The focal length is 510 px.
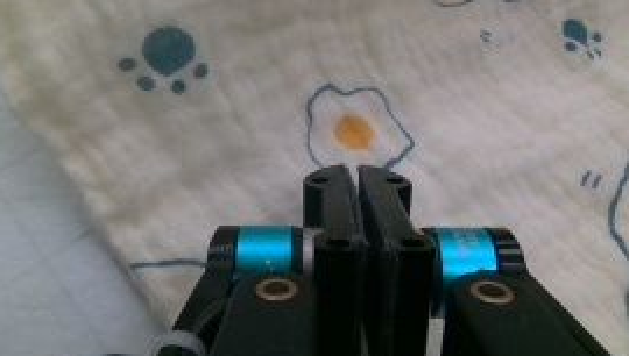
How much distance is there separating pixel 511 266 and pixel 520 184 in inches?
2.27

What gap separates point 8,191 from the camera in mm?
106

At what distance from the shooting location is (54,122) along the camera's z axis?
0.090 metres

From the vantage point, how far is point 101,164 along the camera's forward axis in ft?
0.302

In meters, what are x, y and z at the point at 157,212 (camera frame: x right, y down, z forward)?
(-0.029, 0.007, 0.093)

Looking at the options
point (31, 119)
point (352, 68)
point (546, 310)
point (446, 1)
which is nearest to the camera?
point (546, 310)

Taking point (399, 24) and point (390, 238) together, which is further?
point (399, 24)

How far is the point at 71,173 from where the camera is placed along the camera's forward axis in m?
0.093

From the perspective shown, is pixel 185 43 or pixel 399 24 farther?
pixel 399 24

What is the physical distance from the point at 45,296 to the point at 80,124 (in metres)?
0.036

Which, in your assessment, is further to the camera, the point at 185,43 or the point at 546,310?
the point at 185,43

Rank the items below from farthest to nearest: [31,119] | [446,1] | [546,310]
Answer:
[446,1] > [31,119] > [546,310]

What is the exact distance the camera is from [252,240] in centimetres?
8.0

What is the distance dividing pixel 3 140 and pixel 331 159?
0.241 feet

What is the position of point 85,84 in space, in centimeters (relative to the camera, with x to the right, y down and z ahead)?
(-4.2, -1.7, 9.1)

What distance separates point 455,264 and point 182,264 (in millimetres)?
47

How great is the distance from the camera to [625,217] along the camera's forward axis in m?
0.131

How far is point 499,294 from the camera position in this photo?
2.78 inches

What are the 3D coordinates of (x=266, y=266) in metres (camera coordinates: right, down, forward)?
(-0.007, 0.014, 0.078)

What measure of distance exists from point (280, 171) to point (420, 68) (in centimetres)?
5.0

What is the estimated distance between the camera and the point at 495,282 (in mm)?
72

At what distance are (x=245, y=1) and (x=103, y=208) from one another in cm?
5.0

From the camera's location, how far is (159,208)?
9.4cm
